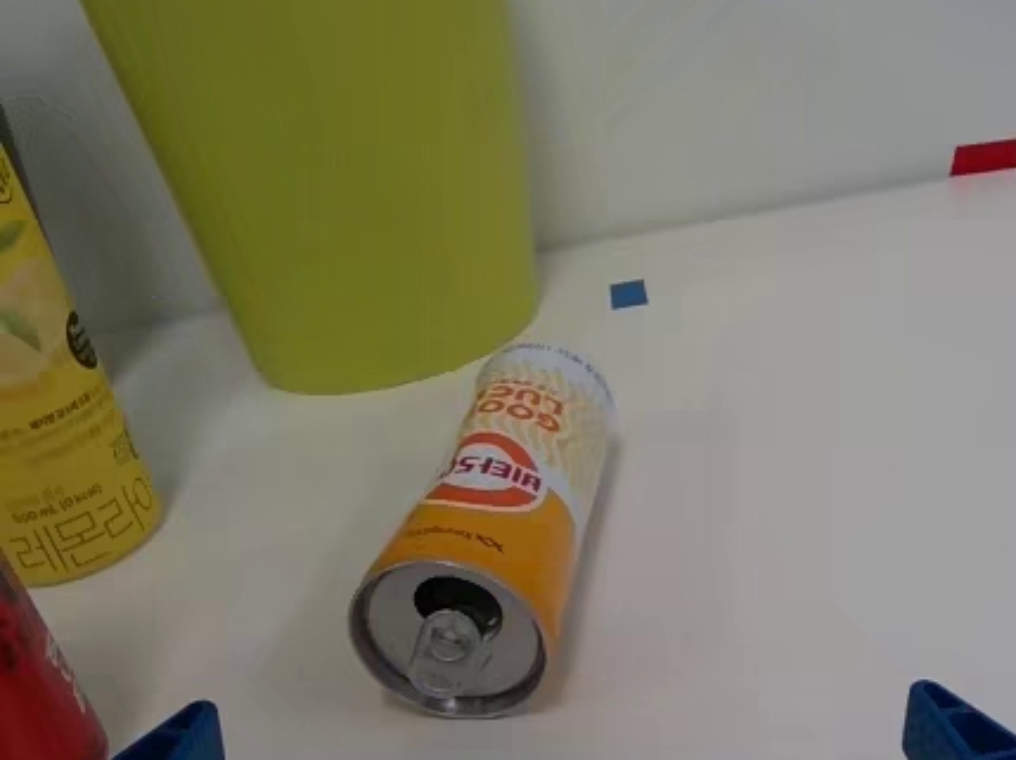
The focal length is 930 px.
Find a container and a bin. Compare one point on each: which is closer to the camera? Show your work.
Container: pixel (489, 531), depth ≈ 23.1 cm
Bin: pixel (320, 93), depth ≈ 37.5 cm
Depths: 23.1 < 37.5
Closer: container
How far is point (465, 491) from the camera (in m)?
0.24
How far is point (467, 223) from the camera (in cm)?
43.0
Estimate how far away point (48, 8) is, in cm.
51.4
